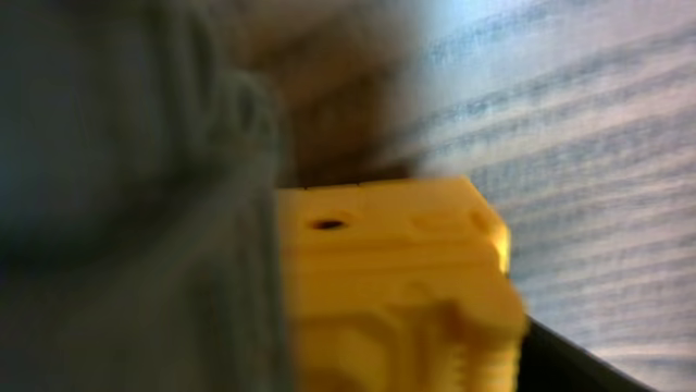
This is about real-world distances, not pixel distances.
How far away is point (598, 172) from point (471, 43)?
46 mm

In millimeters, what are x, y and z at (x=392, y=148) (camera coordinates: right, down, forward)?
(10, -12, 87)

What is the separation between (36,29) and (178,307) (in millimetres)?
61

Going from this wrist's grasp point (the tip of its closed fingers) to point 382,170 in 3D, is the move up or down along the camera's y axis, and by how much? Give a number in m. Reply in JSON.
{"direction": "up", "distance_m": 0.040}

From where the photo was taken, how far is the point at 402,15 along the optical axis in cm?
7.6

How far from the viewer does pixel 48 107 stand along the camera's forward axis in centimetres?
7.0

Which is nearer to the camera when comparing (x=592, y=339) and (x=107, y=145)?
(x=107, y=145)

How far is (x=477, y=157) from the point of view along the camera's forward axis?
8.7 centimetres

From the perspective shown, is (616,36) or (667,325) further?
(667,325)

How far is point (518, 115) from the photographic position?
0.083 metres

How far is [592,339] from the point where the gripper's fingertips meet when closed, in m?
0.076

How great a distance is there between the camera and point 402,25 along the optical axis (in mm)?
77

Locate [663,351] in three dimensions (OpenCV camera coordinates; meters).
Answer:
(0.096, 0.047, 0.107)

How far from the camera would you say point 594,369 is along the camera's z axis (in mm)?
62

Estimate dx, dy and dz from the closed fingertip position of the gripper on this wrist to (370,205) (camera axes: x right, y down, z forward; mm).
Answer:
(5, -32, -18)

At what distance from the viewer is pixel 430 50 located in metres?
0.078

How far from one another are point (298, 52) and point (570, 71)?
6.1cm

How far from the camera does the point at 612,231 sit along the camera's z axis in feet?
0.305

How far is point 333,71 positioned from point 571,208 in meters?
0.070

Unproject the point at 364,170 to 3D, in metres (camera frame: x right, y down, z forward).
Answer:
(0.004, -0.007, 0.089)

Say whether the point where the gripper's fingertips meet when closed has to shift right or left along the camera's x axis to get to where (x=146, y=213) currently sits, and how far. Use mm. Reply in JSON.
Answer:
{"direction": "left", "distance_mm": 42}

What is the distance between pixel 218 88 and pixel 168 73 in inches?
0.41

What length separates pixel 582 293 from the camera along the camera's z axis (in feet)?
0.330
